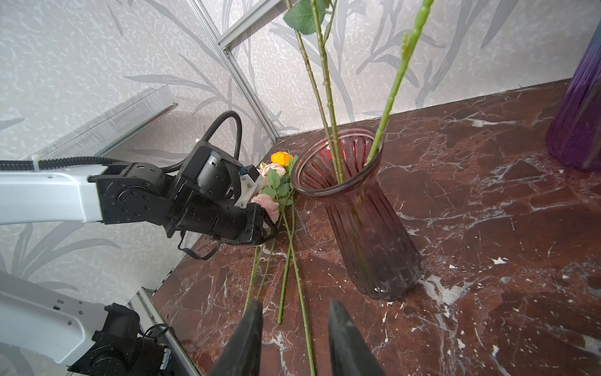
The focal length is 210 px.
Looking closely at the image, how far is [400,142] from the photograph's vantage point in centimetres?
51.3

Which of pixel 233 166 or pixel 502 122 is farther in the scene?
pixel 502 122

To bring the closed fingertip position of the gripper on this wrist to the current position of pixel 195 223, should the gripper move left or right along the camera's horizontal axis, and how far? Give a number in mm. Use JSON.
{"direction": "left", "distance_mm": 142}

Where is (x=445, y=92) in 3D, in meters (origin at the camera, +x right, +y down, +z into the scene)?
(0.394, -0.233, 0.543)

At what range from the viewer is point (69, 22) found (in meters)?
0.53

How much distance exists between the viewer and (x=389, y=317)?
0.28 metres

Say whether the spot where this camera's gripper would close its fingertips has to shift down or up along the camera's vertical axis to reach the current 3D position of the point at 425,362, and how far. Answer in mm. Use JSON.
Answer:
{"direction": "down", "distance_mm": 133}

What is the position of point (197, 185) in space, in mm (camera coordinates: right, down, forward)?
(-135, -6, 301)

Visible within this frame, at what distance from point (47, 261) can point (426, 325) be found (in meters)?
0.81

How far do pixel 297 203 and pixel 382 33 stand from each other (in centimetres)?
45.6

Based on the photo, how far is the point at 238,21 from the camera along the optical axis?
67.7cm

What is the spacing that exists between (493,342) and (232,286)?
42.9 centimetres

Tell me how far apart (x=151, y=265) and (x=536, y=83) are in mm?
1082

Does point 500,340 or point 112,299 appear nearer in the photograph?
point 500,340

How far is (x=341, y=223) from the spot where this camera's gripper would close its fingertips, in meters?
0.15

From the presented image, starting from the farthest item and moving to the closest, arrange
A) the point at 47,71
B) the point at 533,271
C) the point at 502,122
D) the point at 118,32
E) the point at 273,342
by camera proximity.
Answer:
the point at 118,32 → the point at 47,71 → the point at 502,122 → the point at 273,342 → the point at 533,271

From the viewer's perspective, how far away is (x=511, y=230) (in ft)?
0.93

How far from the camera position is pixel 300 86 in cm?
76.0

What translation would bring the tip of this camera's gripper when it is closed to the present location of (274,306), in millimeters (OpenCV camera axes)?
(-31, 148, 288)

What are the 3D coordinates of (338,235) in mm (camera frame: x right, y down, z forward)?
(56, 53, 258)

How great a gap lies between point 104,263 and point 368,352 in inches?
30.92

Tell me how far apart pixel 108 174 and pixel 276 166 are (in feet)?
1.32

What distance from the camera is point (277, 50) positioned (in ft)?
2.33

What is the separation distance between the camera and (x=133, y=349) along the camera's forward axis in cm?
35.4

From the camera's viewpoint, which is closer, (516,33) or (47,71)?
(516,33)

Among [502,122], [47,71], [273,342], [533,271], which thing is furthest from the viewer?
[47,71]

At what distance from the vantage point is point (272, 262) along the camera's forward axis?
0.46 m
